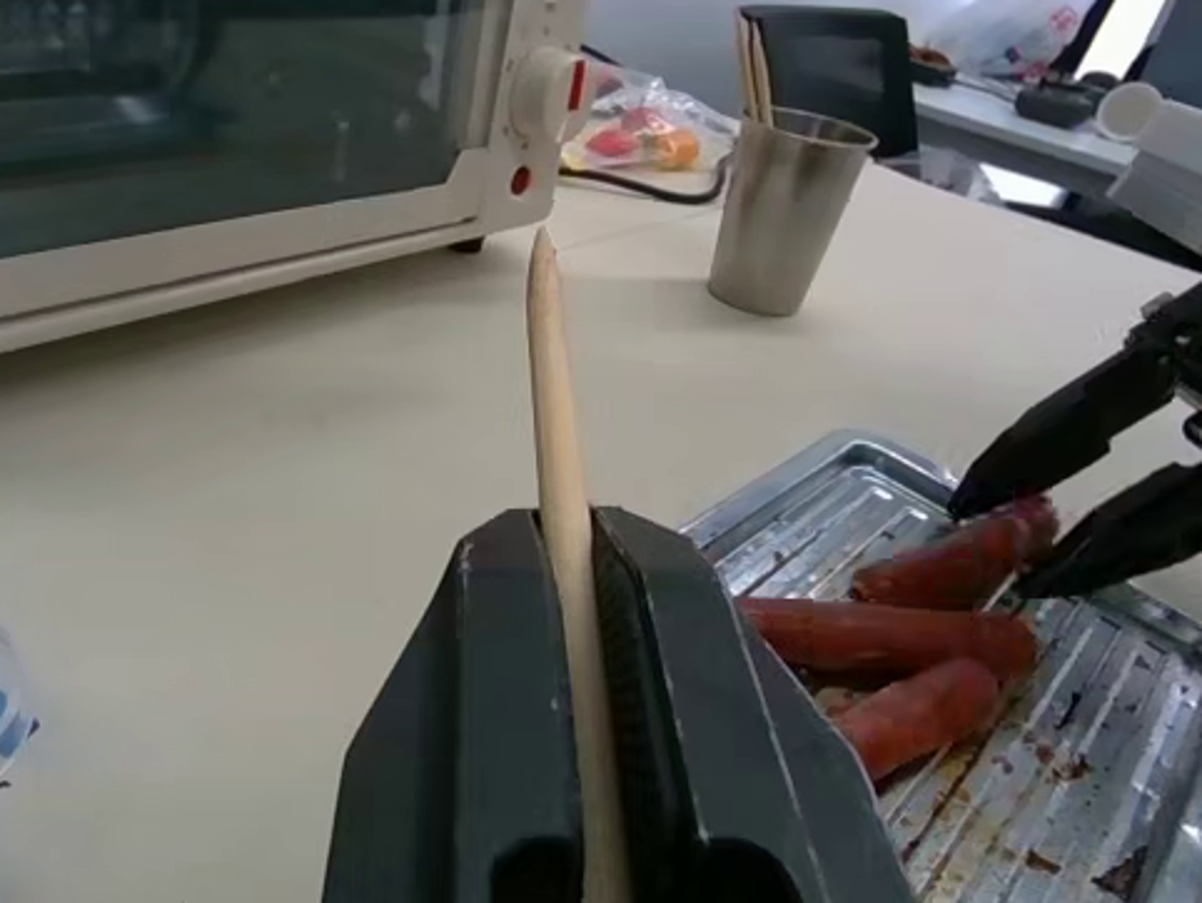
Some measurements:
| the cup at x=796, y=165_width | 5 cm |
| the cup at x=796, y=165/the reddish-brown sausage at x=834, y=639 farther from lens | The cup |
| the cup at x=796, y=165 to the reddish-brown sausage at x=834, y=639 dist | 29 cm |
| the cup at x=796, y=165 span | 11 cm |
